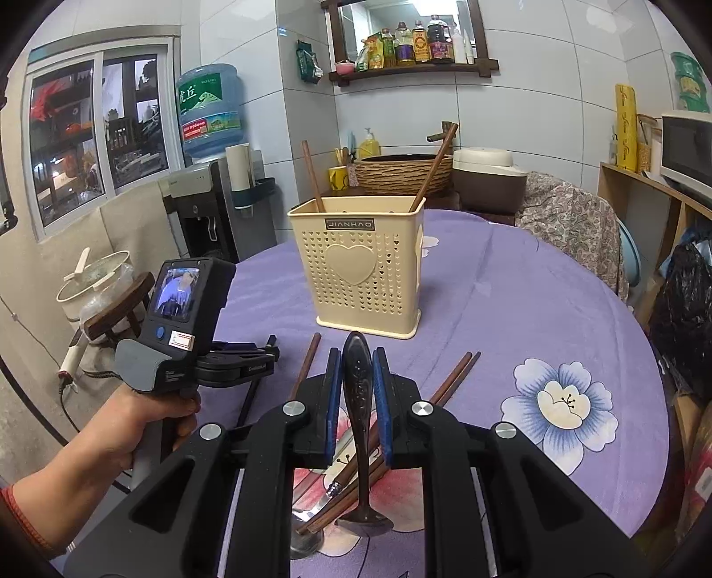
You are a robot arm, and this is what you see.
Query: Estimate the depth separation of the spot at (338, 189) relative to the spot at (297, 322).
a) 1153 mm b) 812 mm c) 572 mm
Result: b) 812 mm
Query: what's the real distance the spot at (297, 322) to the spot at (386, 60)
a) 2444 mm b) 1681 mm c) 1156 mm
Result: c) 1156 mm
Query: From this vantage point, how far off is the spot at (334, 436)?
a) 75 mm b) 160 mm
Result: a) 75 mm
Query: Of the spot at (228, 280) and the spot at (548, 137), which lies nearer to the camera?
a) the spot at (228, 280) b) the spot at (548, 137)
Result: a) the spot at (228, 280)
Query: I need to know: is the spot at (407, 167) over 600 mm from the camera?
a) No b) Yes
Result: b) Yes
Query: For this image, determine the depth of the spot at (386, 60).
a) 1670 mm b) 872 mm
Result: b) 872 mm
